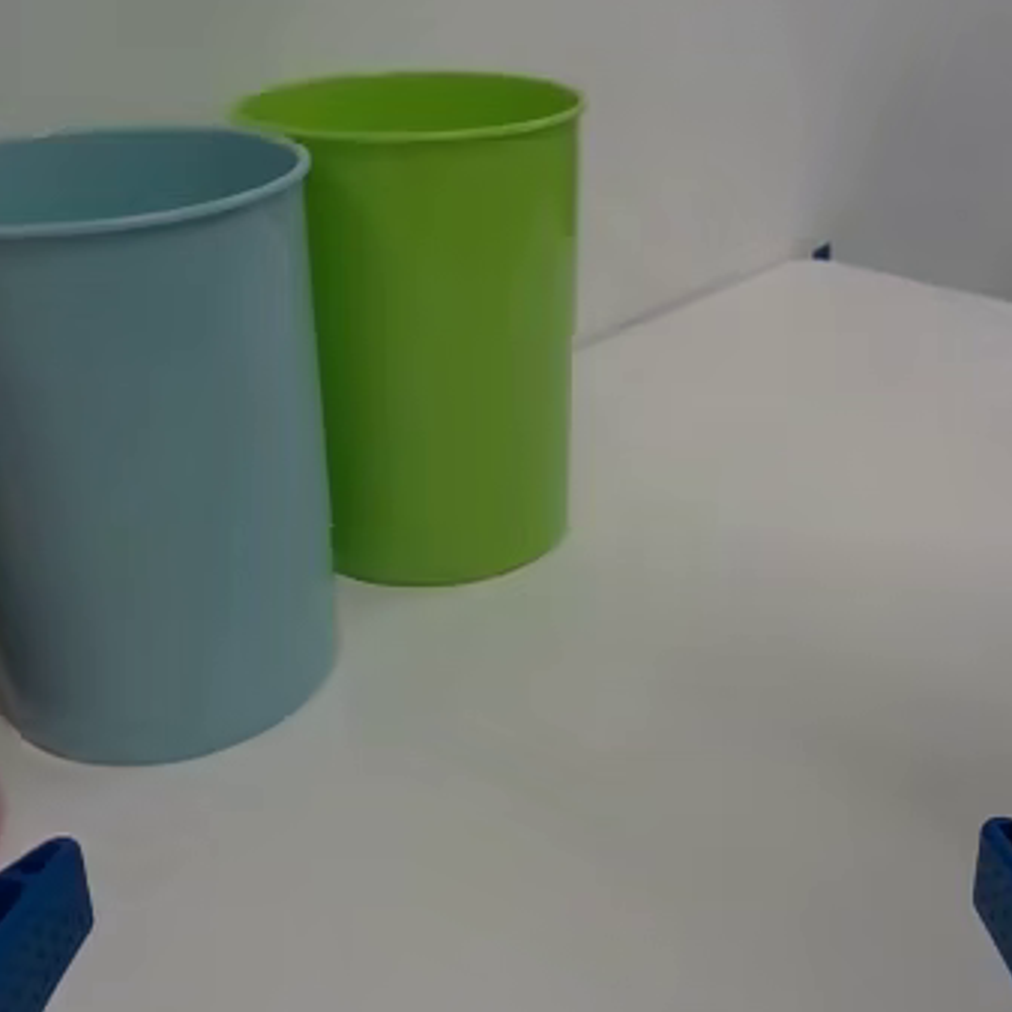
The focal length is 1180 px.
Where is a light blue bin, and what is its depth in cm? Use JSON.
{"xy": [115, 390], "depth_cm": 39.9}
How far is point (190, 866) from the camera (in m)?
0.434
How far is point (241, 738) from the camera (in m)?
0.492
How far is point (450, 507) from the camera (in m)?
0.574
